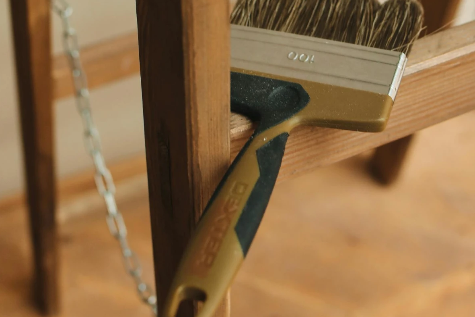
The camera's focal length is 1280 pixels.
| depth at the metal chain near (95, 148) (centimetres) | 106.2 |
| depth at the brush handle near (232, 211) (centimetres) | 58.7 |
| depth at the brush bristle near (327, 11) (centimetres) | 70.9 |
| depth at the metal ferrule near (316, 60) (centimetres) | 65.7 |
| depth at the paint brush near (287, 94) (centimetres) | 64.5 |
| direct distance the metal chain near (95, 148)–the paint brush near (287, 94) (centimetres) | 44.8 |
